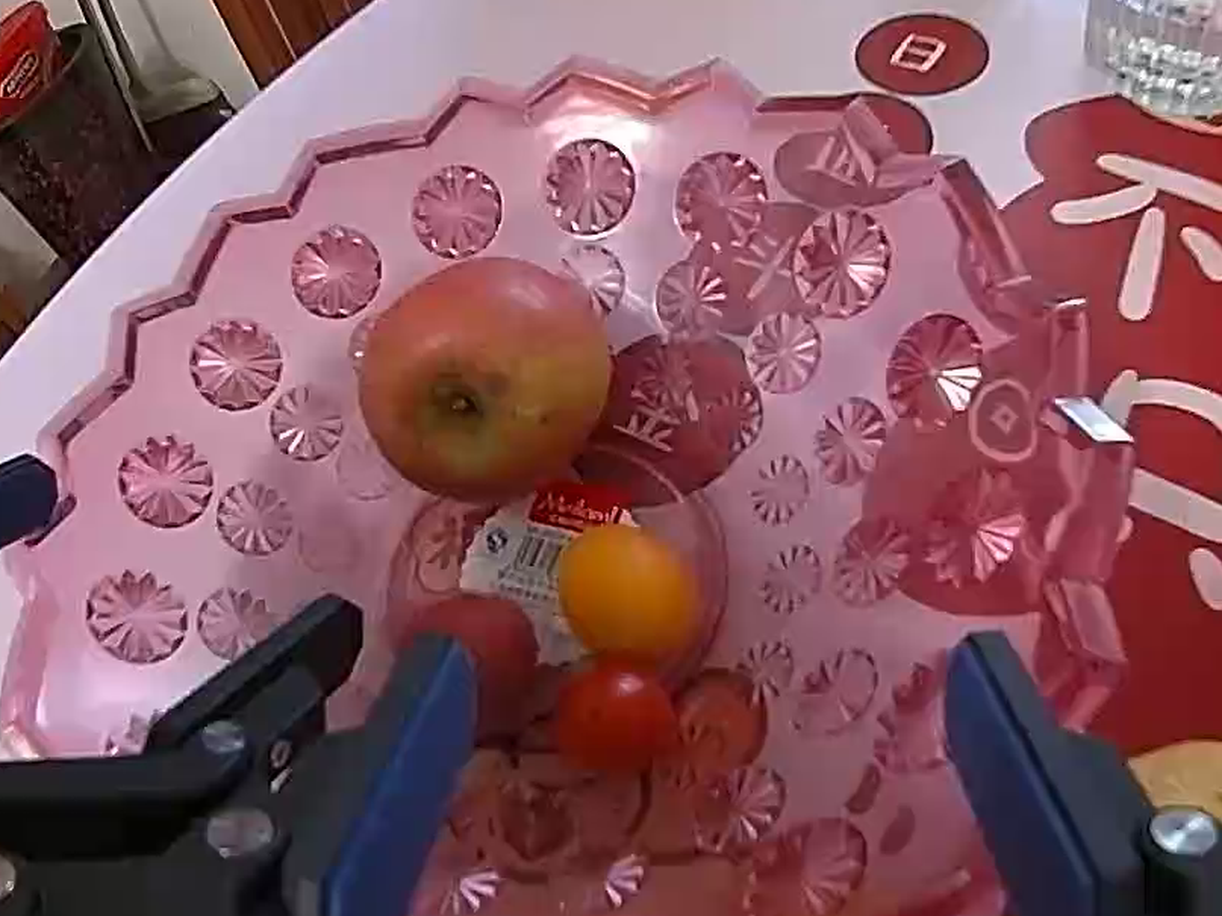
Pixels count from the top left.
If this image loads line by line from the top down, which of the red apple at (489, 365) or the small red fruit at (615, 721) appears on screen first? The red apple
The small red fruit at (615, 721) is smaller than the red apple in real life: false or true? True
Suppose the small red fruit at (615, 721) gets the label 'smaller item' and the red apple gets 'larger item'. Is that labeling mistaken? No
Rejecting the object shown lower in the frame, which of the small red fruit at (615, 721) or the red apple would be chosen? The red apple
